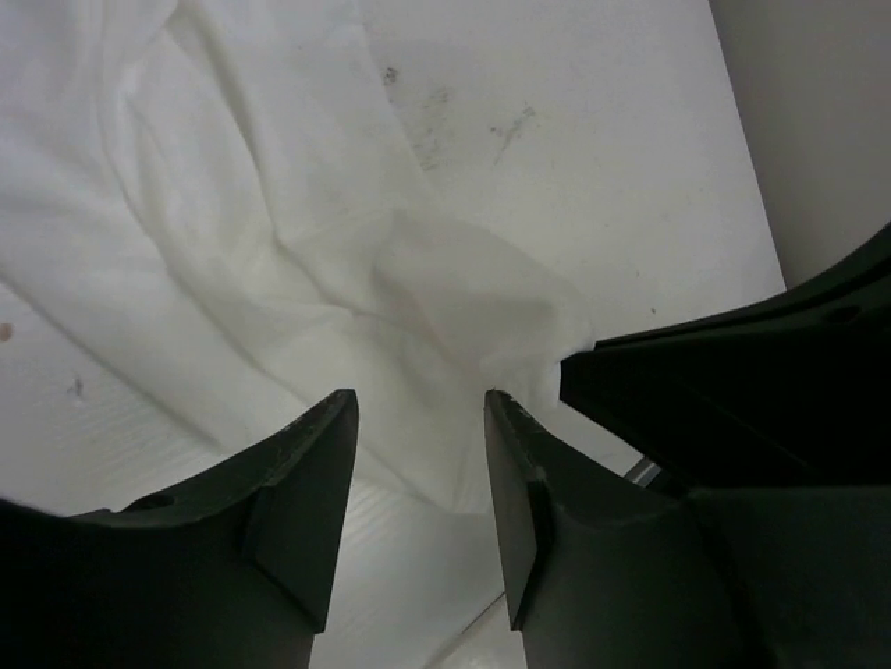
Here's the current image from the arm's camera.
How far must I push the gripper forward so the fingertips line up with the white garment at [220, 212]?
Approx. 9.6 cm.
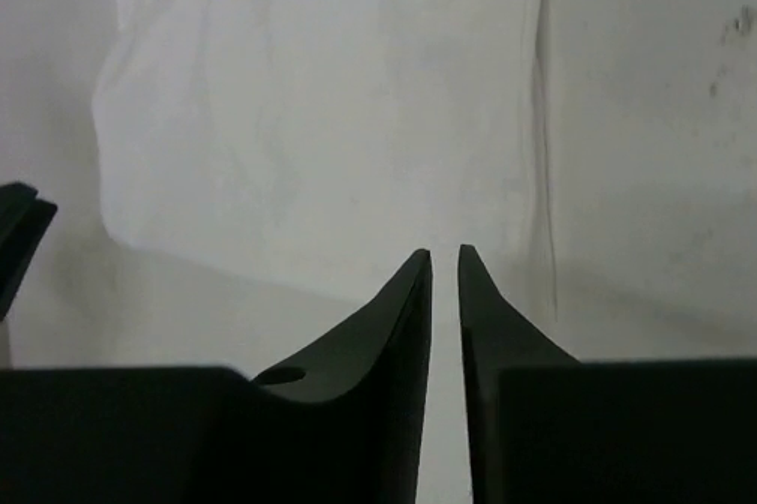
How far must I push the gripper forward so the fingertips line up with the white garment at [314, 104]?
Approx. 12.1 cm.
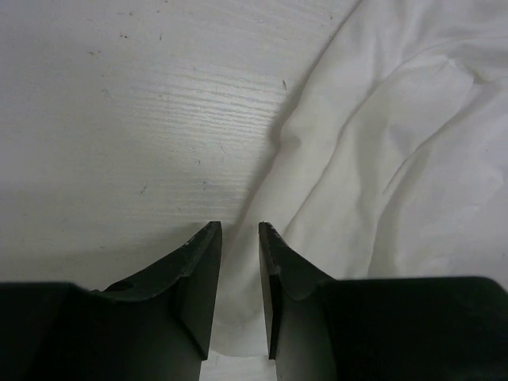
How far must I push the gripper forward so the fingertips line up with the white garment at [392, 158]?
Approx. 6.7 cm.
